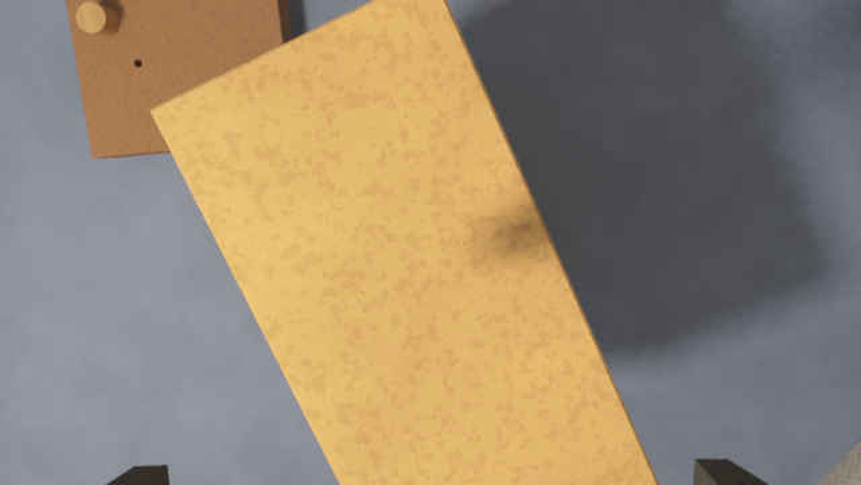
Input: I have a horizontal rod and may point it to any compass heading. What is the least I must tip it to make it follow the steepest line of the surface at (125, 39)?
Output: 0°
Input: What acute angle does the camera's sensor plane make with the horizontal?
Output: 8°
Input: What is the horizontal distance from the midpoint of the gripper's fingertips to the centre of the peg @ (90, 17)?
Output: 22 cm
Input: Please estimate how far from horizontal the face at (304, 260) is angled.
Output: 0°
